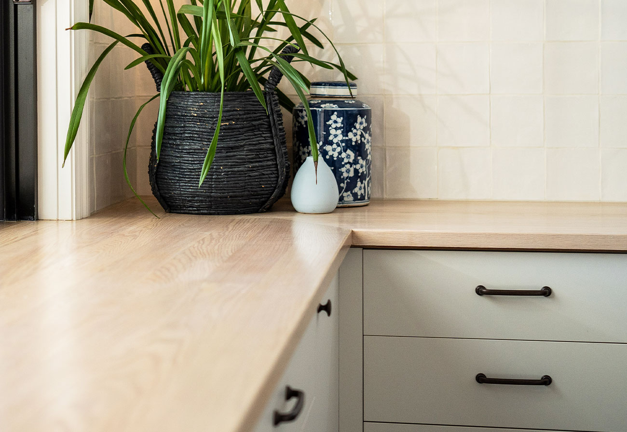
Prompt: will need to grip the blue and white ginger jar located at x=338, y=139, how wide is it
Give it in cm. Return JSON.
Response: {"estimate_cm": 15.3}

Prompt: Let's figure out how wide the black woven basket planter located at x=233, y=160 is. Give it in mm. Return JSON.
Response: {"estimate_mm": 257}

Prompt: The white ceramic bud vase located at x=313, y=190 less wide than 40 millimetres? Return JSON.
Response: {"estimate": false}

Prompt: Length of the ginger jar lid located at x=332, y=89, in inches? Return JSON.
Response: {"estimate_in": 3.6}

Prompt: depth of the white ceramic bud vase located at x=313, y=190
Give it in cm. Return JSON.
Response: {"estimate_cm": 177.0}

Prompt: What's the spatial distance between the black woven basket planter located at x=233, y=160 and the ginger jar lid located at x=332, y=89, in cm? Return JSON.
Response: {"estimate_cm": 26.8}

